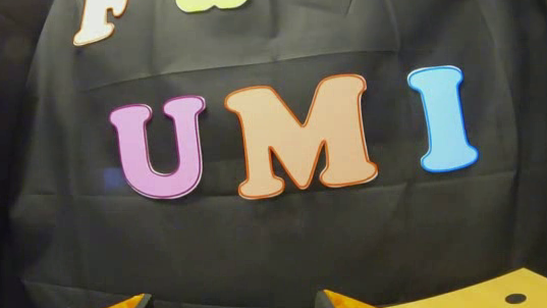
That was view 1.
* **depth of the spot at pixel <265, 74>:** 75.7 cm
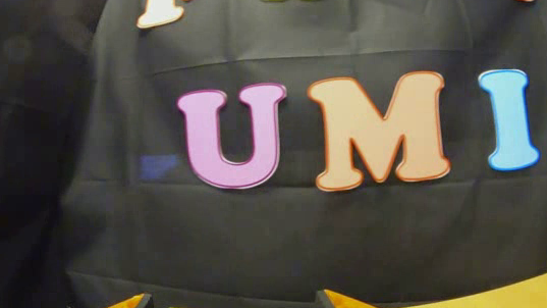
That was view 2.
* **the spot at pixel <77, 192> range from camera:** 83.0 cm
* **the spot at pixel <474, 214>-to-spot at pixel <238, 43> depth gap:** 14.3 cm
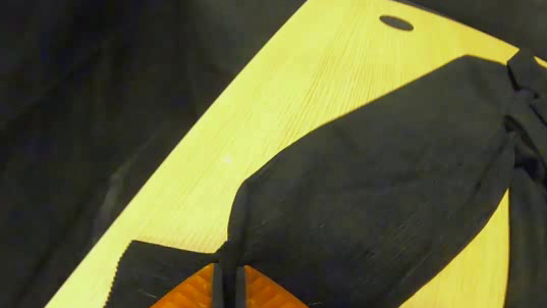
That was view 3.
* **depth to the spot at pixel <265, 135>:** 20.3 cm
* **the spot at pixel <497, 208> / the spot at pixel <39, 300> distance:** 69.8 cm
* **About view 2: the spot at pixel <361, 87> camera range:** 74.0 cm
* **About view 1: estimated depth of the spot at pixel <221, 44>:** 78.8 cm
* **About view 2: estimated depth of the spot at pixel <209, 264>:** 80.1 cm
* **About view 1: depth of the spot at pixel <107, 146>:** 81.3 cm
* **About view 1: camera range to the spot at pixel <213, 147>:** 77.0 cm
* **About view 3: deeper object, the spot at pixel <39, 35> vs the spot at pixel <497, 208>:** the spot at pixel <39, 35>
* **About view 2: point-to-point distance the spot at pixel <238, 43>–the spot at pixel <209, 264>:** 67.9 cm
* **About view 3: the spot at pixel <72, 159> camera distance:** 50.2 cm
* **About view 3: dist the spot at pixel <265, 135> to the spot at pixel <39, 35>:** 40.7 cm
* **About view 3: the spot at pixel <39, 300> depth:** 43.2 cm
